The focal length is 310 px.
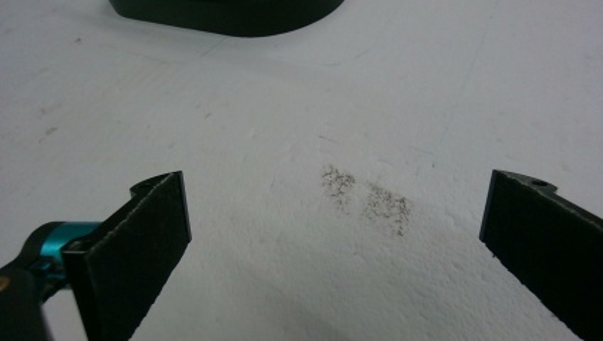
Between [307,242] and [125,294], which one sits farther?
[307,242]

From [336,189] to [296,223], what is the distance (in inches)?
1.11

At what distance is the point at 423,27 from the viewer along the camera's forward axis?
0.791 feet

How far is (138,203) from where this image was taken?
0.233 ft

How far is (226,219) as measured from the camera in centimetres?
16.4

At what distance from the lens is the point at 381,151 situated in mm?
175

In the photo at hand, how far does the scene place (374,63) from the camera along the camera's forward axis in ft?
0.735

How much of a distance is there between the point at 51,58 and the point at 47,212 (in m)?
0.207

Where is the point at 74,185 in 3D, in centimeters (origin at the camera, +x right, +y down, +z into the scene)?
(-14.3, 1.0, 19.4)

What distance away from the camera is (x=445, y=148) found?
170 mm

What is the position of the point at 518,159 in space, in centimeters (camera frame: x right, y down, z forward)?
(11.2, -0.5, 15.8)

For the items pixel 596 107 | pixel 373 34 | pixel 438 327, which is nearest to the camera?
pixel 438 327

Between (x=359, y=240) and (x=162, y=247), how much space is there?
0.093 m

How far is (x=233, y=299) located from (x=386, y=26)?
0.754 feet

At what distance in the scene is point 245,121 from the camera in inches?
8.16

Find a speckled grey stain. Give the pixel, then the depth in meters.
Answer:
[366, 199], 0.158 meters

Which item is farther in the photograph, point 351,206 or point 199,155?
point 199,155

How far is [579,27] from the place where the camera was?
0.211 meters
